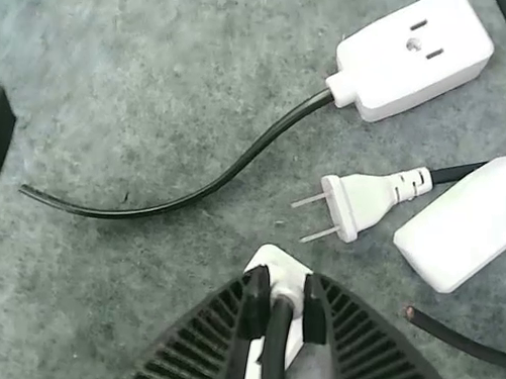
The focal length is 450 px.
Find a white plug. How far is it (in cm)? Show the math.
Location: (431, 45)
Edges: (332, 94), (481, 23)
Span in the image = √((481 - 332)² + (94 - 23)²) = 165 px
True span ≈ 5.6 cm
Distance = focal length · true span / span in the image = 450 · 5.6 / 165 = 15.3 cm
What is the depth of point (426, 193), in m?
0.17
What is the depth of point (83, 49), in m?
0.18
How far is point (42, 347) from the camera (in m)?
0.17
